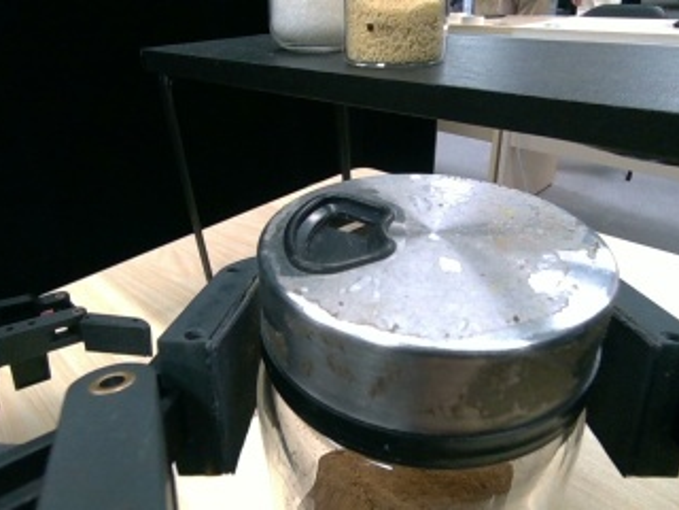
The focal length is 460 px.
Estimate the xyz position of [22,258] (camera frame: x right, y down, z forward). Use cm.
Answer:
(-79.6, 0.8, 120.6)

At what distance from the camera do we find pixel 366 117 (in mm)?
1436

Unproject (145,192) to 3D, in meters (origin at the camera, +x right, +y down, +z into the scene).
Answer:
(-0.543, -0.176, 1.330)

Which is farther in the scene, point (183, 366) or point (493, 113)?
point (493, 113)

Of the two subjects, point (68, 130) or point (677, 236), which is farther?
point (677, 236)

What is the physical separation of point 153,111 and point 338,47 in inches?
42.97

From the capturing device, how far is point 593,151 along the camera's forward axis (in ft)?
5.036

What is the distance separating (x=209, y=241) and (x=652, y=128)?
0.476m

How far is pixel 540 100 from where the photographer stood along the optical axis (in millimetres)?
176

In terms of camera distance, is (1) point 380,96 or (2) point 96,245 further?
(2) point 96,245

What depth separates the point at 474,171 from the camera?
2.446 meters

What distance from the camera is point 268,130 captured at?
4.701ft

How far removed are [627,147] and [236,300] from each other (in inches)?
6.05

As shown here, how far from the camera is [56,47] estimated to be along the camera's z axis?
3.532 feet

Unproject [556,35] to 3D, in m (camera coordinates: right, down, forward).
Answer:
(0.702, -0.709, 1.439)

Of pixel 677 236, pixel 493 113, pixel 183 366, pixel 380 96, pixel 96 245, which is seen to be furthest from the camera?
pixel 677 236

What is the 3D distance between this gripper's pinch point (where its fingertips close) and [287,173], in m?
1.472

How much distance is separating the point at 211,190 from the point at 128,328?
1.173 meters

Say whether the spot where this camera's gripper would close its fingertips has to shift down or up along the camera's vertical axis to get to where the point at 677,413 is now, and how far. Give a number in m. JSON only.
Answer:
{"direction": "down", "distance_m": 0.018}

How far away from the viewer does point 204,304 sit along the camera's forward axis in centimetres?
8.1

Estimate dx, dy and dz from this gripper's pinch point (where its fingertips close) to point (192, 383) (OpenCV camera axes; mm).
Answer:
(-38, 13, -40)

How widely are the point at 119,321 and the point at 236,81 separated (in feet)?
0.544

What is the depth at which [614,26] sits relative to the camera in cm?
146.8

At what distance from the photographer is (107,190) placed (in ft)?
4.153

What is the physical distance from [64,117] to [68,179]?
152 millimetres

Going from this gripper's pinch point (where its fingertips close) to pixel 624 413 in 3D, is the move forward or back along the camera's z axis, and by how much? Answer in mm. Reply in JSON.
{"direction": "back", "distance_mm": 38}

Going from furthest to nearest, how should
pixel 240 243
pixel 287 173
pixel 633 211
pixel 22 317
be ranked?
pixel 633 211
pixel 287 173
pixel 240 243
pixel 22 317
